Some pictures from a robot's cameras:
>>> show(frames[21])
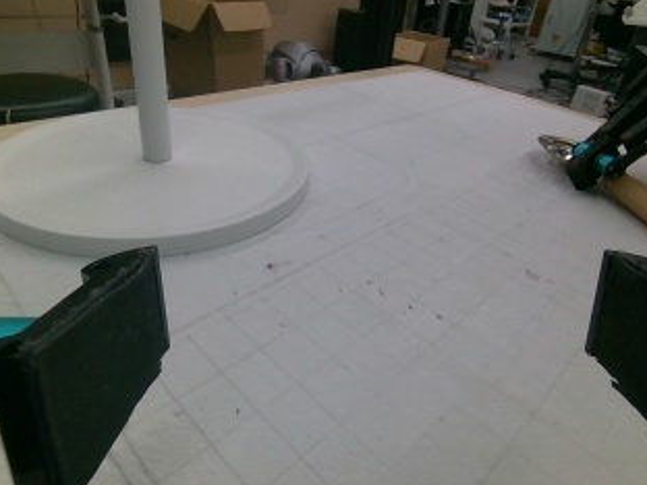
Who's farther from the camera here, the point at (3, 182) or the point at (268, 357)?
the point at (3, 182)
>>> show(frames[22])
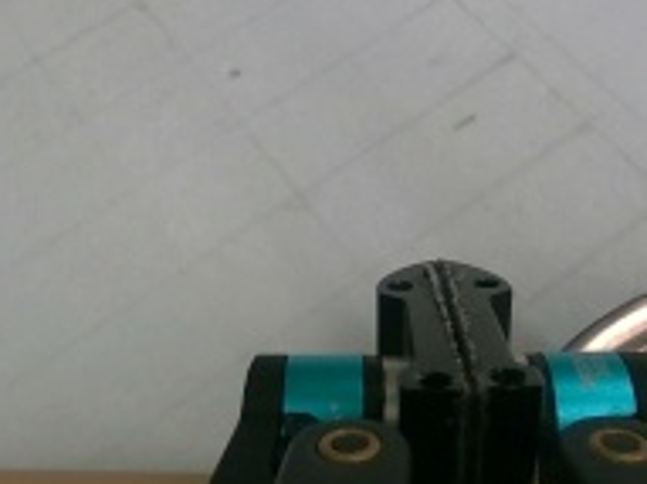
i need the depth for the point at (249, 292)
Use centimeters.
12.2 cm
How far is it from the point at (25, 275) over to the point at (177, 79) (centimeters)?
4.7 cm
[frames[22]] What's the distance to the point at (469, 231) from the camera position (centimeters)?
12.2 cm
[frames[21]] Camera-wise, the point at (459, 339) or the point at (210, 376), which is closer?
the point at (210, 376)
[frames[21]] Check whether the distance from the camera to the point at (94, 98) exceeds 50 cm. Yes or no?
yes
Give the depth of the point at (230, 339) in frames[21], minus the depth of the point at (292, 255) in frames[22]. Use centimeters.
7.0 cm
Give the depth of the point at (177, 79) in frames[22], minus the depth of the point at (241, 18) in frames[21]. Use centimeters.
-174.7 cm
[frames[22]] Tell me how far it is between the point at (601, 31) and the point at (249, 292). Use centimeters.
8.2 cm
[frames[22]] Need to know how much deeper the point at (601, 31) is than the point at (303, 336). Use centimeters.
2.2 cm
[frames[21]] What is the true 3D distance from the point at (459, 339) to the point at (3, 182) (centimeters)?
26.7 cm
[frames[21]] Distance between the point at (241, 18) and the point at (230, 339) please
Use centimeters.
199.2 cm
